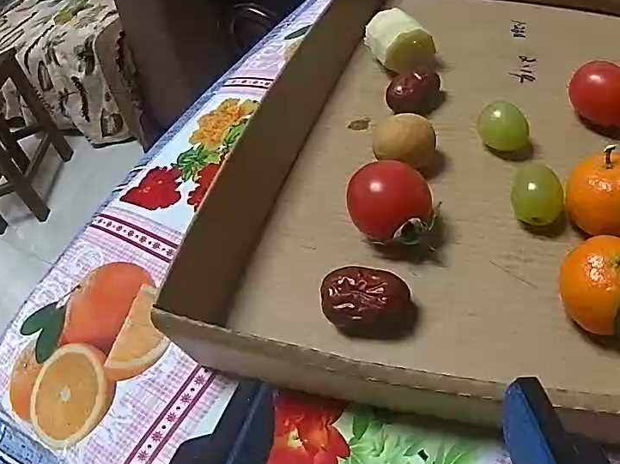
(1) If the goal is to get the small tan round fruit seen at (406,137) farther from the photo's vertical midline, should I tap its right or left side?
1) left
2) right
Solution: 1
(2) If you kept only the pixel columns with index above width / 2, would the small tan round fruit seen at (406,137) still be visible?
1) no
2) yes
Solution: 2
